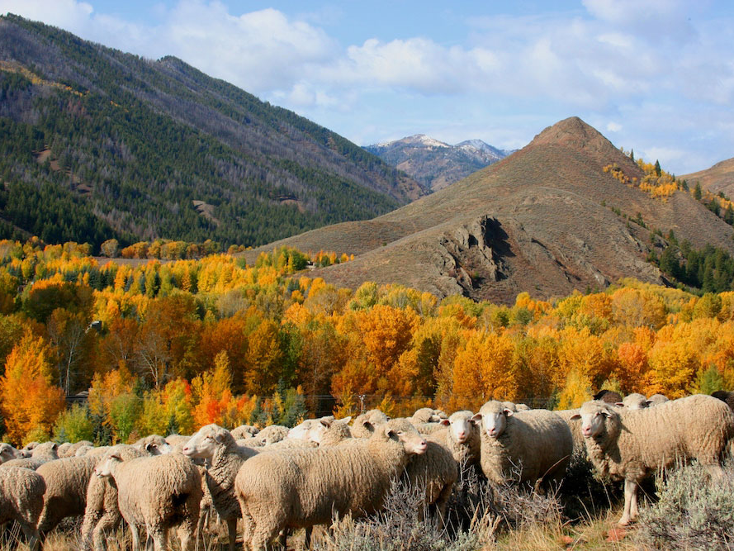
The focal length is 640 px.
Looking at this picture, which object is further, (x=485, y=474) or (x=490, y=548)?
(x=485, y=474)

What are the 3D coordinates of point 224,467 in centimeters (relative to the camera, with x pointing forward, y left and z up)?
(1067, 236, -318)

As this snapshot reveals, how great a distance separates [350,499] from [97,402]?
41425 millimetres

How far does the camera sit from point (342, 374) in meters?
51.7

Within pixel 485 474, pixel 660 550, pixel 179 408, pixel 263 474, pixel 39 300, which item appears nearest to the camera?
pixel 660 550

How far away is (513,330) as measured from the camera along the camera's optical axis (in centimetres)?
7093

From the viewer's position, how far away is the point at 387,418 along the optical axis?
1595cm

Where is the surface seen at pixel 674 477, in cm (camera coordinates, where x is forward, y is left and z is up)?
(892, -430, -282)

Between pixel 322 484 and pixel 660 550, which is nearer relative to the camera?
pixel 660 550

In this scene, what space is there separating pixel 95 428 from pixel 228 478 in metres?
38.2

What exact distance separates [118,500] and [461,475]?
6006 mm

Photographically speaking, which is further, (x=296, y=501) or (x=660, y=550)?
(x=296, y=501)

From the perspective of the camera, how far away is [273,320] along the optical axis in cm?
6259

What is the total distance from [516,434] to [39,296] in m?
73.9

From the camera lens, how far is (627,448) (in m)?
10.6

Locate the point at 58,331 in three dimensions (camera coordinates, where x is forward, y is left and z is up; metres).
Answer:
(58.74, 27.93, -5.09)

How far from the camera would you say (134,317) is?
238 feet

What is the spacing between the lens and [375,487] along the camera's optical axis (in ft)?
32.2

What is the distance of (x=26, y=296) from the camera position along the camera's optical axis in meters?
77.2

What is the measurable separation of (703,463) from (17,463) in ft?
43.6

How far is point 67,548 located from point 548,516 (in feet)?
27.4

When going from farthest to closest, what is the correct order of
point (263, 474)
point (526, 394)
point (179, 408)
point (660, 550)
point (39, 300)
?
point (39, 300)
point (526, 394)
point (179, 408)
point (263, 474)
point (660, 550)

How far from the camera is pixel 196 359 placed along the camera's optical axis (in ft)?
180
